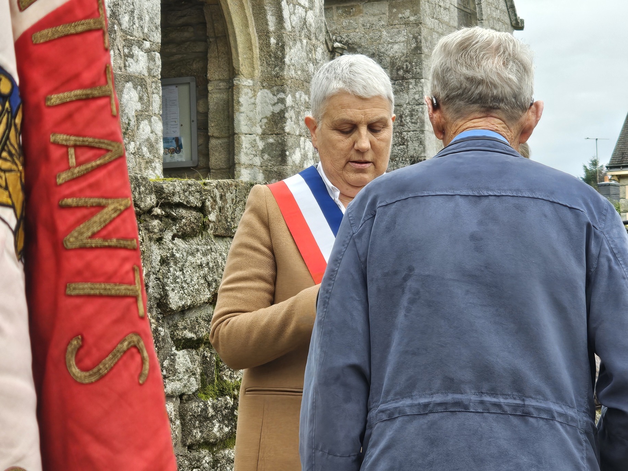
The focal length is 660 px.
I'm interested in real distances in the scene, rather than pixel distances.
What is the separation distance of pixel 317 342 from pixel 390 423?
237 mm

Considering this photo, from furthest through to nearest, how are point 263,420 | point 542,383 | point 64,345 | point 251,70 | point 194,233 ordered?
point 251,70 → point 194,233 → point 263,420 → point 542,383 → point 64,345

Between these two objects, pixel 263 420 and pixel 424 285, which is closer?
pixel 424 285

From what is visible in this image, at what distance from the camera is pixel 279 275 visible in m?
1.88

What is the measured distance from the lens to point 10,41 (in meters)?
0.73

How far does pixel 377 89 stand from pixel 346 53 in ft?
21.8

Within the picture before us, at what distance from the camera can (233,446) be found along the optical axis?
2.96 metres

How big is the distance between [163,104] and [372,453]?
6.06m

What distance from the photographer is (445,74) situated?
148 centimetres

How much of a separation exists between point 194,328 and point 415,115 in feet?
21.0

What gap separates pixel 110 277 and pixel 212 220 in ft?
7.61

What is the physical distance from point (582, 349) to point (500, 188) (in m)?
0.35

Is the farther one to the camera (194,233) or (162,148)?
(162,148)

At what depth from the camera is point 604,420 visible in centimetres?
132

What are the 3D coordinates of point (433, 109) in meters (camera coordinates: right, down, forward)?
(0.28, -0.29, 1.55)

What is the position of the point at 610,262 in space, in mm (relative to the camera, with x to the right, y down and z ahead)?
(579, 53, 1294)

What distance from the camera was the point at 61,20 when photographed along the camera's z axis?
0.78 m

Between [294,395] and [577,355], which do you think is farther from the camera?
[294,395]

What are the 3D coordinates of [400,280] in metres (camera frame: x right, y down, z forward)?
(0.17, 0.09, 1.33)

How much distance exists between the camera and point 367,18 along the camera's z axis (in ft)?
29.6

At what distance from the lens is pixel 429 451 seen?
1.22 meters

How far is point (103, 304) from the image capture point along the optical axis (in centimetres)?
76

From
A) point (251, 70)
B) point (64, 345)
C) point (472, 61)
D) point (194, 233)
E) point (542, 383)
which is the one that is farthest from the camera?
point (251, 70)
